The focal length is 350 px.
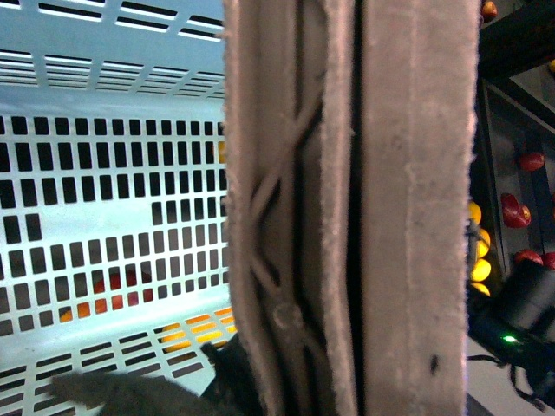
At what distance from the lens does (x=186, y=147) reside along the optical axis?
318mm

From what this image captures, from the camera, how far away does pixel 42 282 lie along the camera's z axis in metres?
0.296

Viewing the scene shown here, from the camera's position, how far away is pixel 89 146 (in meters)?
0.277

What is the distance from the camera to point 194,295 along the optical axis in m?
0.355

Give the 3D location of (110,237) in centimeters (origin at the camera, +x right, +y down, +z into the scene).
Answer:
(-14.0, 2.1, 29.0)

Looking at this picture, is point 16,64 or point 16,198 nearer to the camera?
point 16,64

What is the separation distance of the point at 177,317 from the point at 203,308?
27 millimetres

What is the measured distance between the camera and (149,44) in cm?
18.6

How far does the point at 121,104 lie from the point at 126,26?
0.415ft

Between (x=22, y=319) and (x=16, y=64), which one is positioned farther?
(x=22, y=319)

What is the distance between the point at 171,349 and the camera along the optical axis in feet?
0.969

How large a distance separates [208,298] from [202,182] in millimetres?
123

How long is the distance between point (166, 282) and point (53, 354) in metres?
0.107

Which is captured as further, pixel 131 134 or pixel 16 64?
pixel 131 134

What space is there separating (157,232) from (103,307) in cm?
8.7

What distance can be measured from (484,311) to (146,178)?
0.367 m

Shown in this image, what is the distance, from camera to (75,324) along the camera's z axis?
0.301 metres

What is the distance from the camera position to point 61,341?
0.293 metres

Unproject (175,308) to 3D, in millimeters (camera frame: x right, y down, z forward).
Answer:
(-101, 96, 344)

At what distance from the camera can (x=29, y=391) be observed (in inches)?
9.52

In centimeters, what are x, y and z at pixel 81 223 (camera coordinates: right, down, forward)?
(-16.0, 0.8, 28.1)
